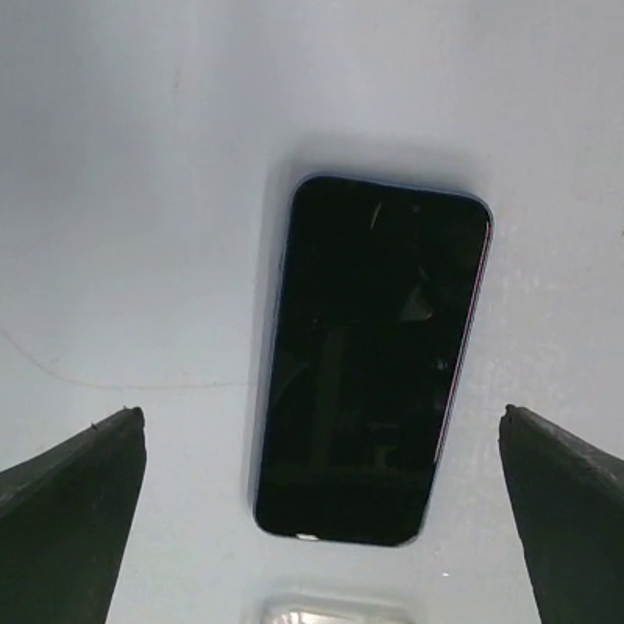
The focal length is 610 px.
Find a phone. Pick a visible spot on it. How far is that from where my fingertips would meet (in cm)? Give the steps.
Where the fingertips would meet: at (322, 420), depth ≈ 14.9 cm
Phone: at (381, 258), depth ≈ 21.2 cm
Forward = object depth - fingertip depth = 21.2 - 14.9 = 6.3 cm
Right of the fingertips ≈ 2.0 cm
Down from the fingertips ≈ -4.9 cm
Distance = √(forward² + right² + down²) = √(6.3² + 2.0² + (-4.9)²) = 8.2 cm
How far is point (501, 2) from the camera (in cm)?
19.4
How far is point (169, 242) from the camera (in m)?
0.214
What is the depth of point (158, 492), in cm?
24.7
